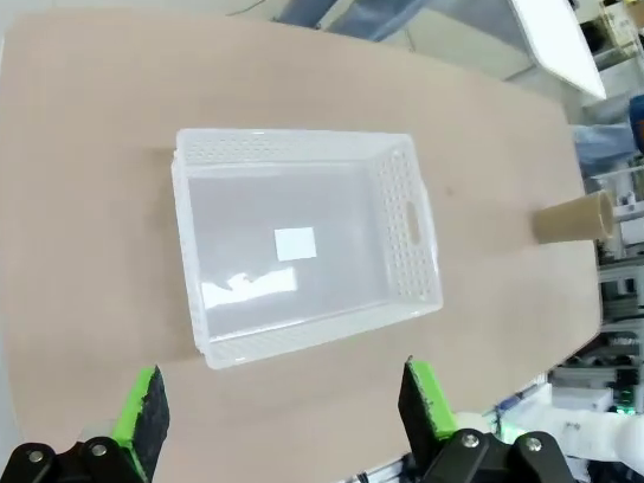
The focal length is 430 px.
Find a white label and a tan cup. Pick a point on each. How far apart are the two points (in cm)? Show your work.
White label: pixel (295, 243), depth ≈ 48.3 cm
Tan cup: pixel (583, 219), depth ≈ 61.8 cm
Difference across the image ≈ 52.2 cm
Depth difference = 61.8 - 48.3 = 13.5 cm
Distance = √(difference across the image² + depth difference²) = √(52.2² + 13.5²) = 53.9 cm
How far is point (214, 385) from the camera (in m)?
0.423
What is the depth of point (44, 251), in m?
0.370
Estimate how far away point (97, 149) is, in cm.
40.2
